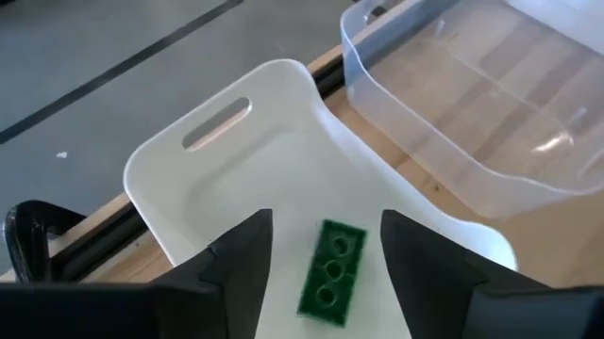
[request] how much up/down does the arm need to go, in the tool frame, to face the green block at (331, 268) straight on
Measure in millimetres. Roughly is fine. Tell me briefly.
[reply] Go 78mm down.
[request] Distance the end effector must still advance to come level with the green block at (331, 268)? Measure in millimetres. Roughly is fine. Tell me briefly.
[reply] Looks like 78mm.
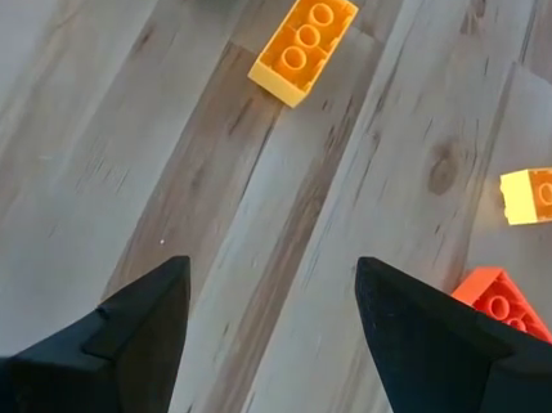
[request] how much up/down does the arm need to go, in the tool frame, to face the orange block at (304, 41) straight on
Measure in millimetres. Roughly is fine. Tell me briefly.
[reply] Go 62mm up.
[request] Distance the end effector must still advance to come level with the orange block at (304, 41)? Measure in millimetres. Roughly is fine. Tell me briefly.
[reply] Looks like 151mm.
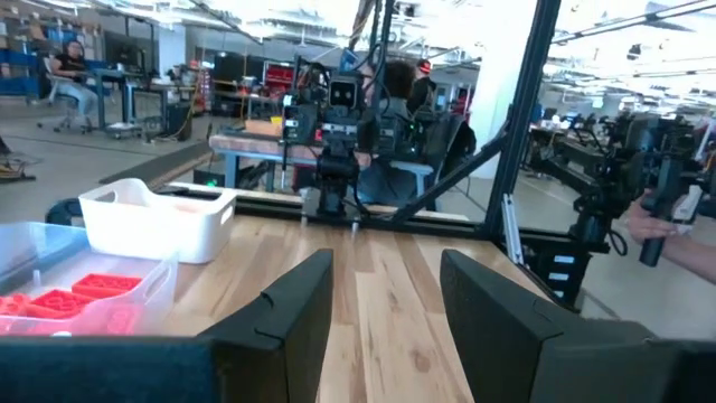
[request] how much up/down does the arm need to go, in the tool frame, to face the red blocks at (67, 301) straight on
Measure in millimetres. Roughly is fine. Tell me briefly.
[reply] Go 162mm down.
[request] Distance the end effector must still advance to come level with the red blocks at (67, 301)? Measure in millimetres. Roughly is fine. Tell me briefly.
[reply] Looks like 213mm.
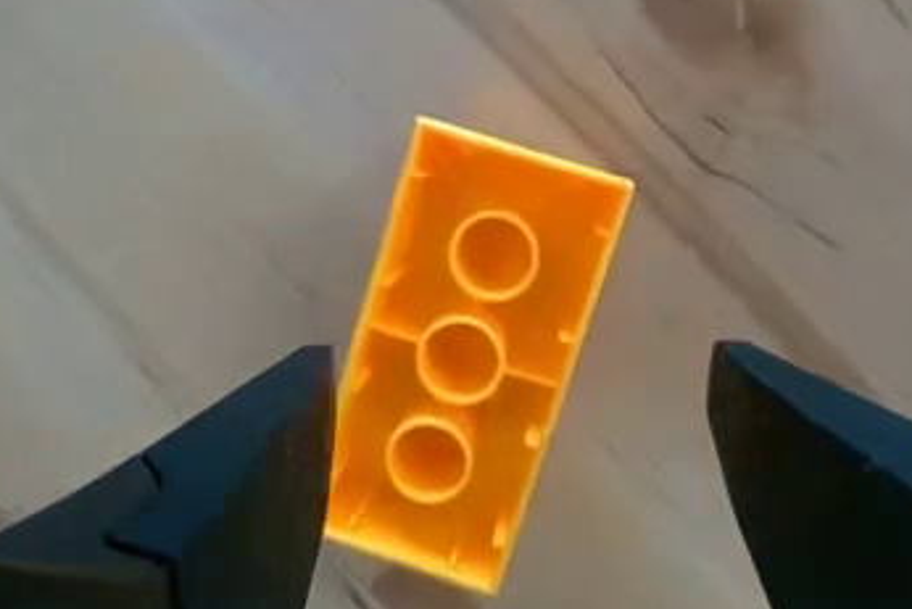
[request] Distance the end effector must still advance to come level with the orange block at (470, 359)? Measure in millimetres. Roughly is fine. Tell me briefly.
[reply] Looks like 12mm.
